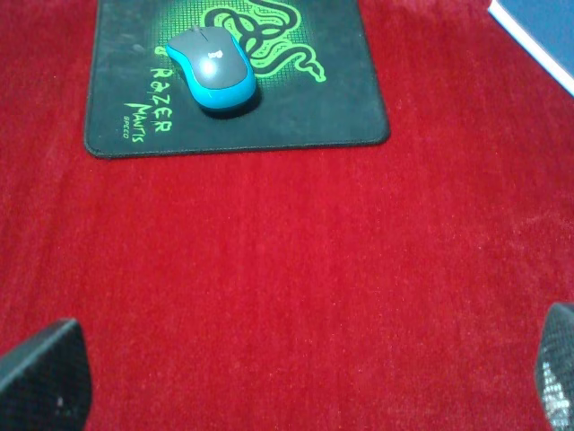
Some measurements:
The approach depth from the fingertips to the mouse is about 34 centimetres.
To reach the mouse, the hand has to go left.
